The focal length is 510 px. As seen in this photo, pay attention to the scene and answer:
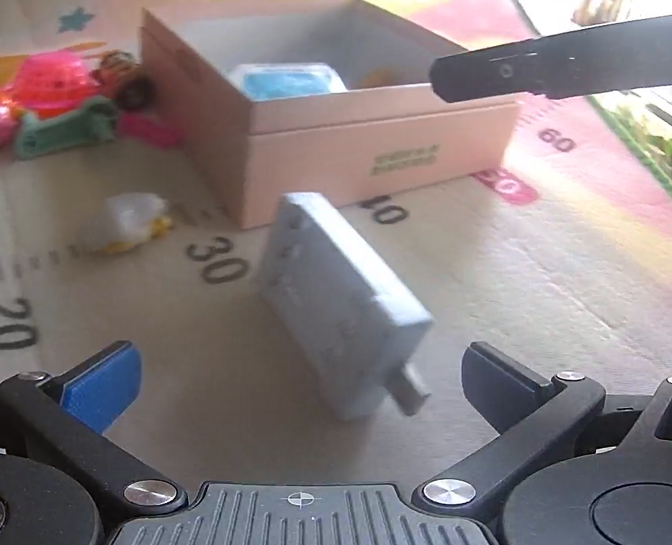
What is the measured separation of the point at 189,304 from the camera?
0.209 m

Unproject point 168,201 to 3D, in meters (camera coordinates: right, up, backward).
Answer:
(-0.088, 0.037, -0.256)

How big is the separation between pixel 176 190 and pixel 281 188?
6.5 cm

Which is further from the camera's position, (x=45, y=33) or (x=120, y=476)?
(x=45, y=33)

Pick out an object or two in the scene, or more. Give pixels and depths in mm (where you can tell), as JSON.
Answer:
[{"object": "green clip", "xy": [67, 128], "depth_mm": 270}, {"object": "pink basket", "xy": [53, 84], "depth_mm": 295}, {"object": "small white-and-yellow toy", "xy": [128, 223], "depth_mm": 207}, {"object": "pink open box", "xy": [366, 155], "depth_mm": 259}, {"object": "blue tissue pack", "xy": [284, 84]}, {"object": "metal plug", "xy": [339, 304], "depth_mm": 173}]

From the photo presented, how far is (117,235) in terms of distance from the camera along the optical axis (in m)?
0.207

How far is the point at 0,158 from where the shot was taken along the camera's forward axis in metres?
0.262

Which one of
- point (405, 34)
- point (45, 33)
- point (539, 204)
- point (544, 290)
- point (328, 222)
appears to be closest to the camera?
point (328, 222)

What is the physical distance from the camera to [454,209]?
0.969 ft

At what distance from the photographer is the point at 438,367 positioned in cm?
20.5

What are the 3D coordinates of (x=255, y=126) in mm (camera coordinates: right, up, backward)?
(-35, 63, -212)

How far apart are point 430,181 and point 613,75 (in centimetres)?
19.3

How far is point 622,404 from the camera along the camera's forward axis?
9.1 cm

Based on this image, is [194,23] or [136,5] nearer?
[194,23]

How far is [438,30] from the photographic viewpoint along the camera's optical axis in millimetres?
496

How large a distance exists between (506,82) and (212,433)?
0.150 meters

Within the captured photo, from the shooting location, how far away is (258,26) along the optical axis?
0.374 metres

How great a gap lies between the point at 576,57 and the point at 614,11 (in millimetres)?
1888
